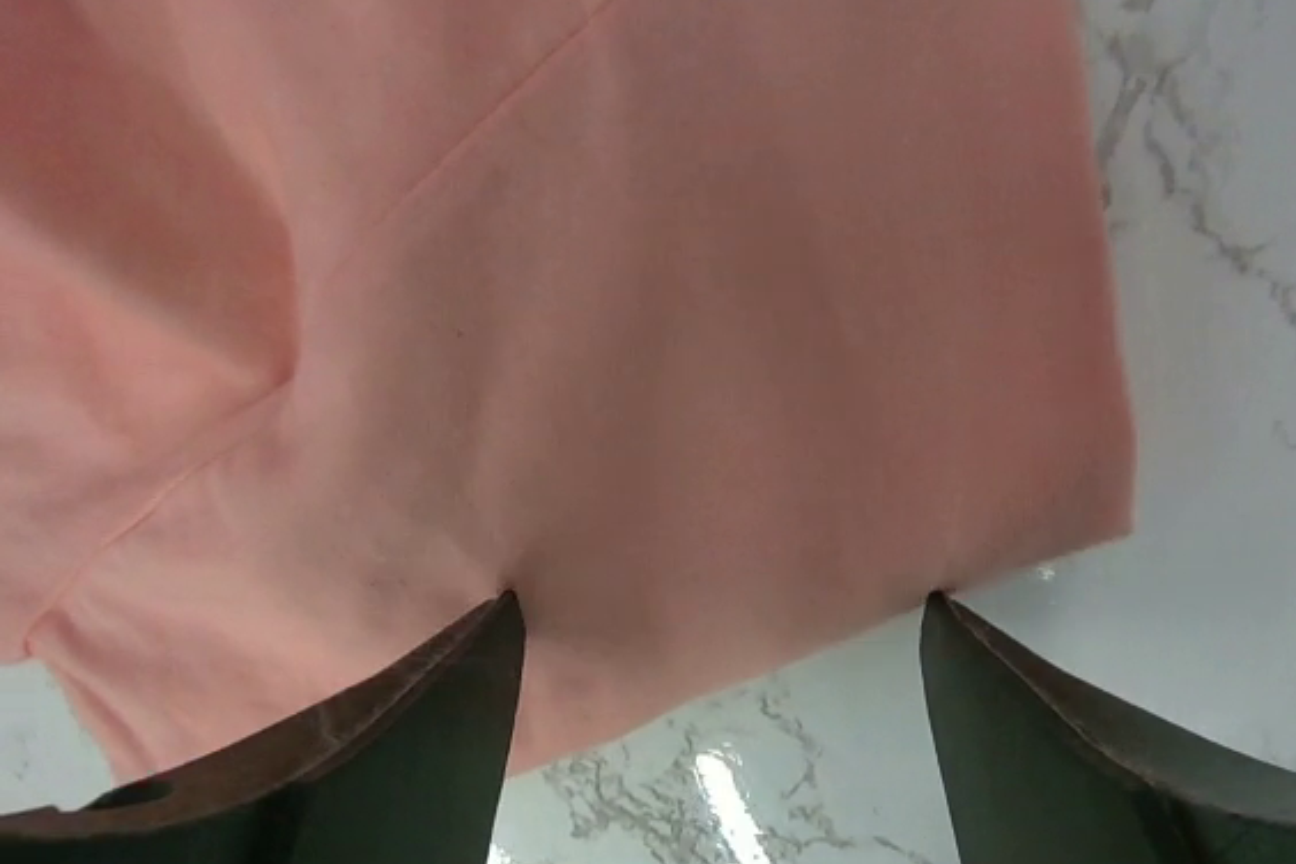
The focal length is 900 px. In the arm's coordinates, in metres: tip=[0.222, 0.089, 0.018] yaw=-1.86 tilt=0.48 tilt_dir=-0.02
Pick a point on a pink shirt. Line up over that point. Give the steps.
Pink shirt: pixel (651, 288)
Where the gripper would land: (723, 606)
Gap right in the picture ≈ -0.011 m
Gap up in the picture ≈ 0.053 m
Picture right, in the arm's axes = (cos(yaw), sin(yaw)) = (cos(-1.86), sin(-1.86)) = (-0.285, -0.958)
Picture up, in the arm's axes = (-sin(yaw), cos(yaw)) = (0.958, -0.285)
Move = gap right × picture right + gap up × picture up = -0.011 × (-0.285, -0.958) + 0.053 × (0.958, -0.285) = (0.054, -0.005) m
Goal = tip + move = (0.222, 0.089) + (0.054, -0.005) = (0.276, 0.084) m
Distance to move = √(0.054² + (-0.005)²) = 0.054 m
Already lined up (within 0.02 m)? 0.054 ≥ 0.02, so no
